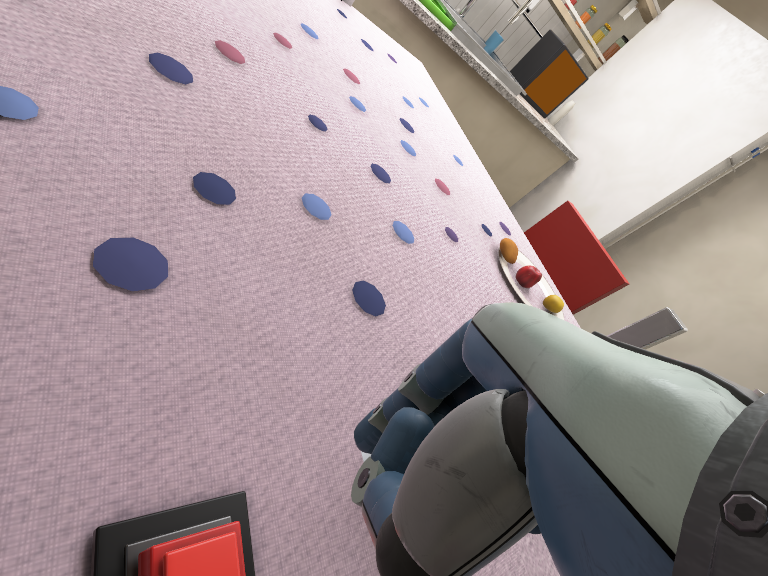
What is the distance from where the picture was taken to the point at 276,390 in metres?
0.39

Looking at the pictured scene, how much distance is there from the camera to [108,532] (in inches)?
9.75

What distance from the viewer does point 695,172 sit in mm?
2549

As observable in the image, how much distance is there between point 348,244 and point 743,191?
10.826ft

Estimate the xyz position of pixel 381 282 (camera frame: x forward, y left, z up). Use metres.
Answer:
(0.618, 0.004, 0.009)

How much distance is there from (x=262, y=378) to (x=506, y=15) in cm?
367.2

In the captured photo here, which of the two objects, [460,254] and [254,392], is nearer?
[254,392]

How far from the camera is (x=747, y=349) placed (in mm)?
2521

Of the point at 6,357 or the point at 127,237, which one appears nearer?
the point at 6,357

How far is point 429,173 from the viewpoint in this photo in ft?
3.45

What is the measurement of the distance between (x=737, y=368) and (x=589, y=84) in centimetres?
238.2

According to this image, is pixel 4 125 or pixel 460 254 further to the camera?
pixel 460 254

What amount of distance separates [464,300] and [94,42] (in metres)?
0.70

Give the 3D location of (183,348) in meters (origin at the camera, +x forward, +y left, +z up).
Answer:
(0.354, 0.186, -0.056)

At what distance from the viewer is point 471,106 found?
2.37 metres

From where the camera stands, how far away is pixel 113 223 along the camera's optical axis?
0.38 metres

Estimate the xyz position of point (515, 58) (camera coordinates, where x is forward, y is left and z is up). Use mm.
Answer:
(3410, -1177, 2054)

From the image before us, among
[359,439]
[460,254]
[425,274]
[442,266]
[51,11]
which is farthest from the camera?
[460,254]

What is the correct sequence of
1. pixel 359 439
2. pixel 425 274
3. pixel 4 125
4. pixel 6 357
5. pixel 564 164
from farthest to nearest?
pixel 564 164
pixel 425 274
pixel 4 125
pixel 6 357
pixel 359 439

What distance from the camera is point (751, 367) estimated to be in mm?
2497

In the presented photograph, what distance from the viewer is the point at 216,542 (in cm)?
24.8

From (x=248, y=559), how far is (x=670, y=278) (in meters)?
3.44

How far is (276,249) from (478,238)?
656 millimetres
